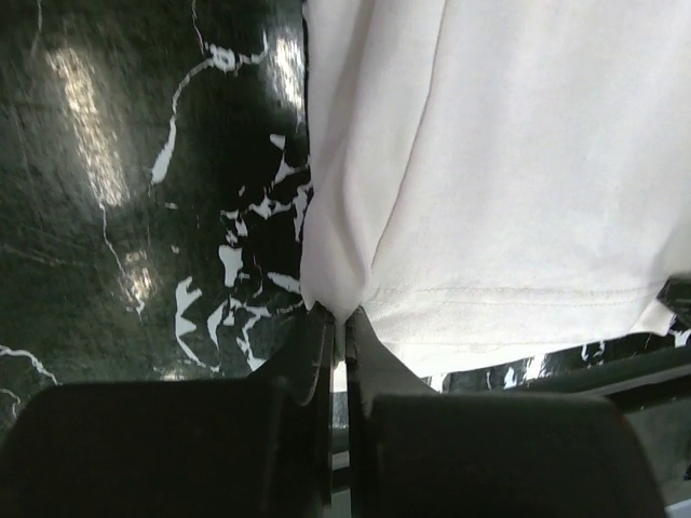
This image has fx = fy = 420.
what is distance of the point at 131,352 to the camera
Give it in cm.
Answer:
About 14.2 cm.
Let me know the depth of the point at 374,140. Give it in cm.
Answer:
I'd estimate 11.3 cm.
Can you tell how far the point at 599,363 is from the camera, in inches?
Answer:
That's 8.5 in.
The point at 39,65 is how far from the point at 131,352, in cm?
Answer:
Approximately 8.8 cm.
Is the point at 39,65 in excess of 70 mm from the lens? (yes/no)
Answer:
Yes.
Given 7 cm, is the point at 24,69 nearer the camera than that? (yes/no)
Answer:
No.
